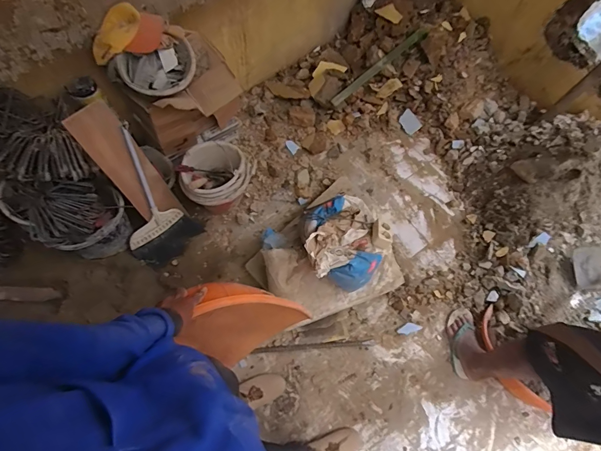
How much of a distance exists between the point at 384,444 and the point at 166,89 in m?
1.529

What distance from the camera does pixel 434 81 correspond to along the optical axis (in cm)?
188.9

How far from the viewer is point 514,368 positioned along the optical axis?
110.2 cm

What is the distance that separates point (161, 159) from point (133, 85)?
0.415 m

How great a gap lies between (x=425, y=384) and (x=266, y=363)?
63.7 cm

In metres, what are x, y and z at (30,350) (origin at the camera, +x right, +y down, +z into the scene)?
(-0.254, 0.118, 0.331)

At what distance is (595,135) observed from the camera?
150.5 cm

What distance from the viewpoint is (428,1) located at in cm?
187.7

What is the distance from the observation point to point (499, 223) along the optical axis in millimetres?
1661

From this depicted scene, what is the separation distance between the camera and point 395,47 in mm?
1832

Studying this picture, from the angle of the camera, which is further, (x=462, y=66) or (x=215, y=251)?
(x=462, y=66)

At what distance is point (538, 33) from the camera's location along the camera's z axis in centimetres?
176.5

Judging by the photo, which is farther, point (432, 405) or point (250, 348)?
point (432, 405)

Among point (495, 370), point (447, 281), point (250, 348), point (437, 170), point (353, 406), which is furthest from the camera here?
point (437, 170)

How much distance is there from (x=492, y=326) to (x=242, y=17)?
67.05 inches

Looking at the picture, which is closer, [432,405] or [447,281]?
[432,405]

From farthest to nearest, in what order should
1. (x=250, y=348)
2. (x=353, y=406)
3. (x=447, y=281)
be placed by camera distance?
(x=447, y=281), (x=353, y=406), (x=250, y=348)

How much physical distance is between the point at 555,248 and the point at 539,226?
150mm

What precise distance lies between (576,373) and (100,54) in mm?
1718

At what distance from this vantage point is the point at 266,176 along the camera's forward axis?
5.680 ft

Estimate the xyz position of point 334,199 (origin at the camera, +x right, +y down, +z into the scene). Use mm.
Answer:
(123, -94, 1272)

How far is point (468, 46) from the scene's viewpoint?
6.305 ft

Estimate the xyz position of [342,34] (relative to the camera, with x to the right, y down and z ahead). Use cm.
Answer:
(23.7, -106.8, 196.6)
